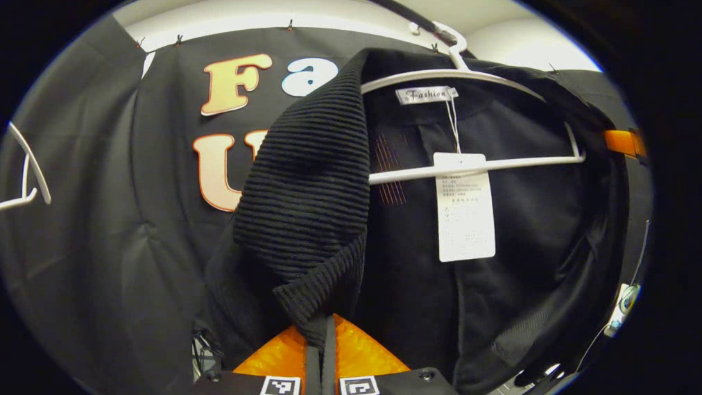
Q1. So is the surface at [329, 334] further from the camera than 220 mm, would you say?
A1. no

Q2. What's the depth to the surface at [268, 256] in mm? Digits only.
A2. 91

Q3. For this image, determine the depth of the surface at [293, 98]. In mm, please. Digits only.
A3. 796

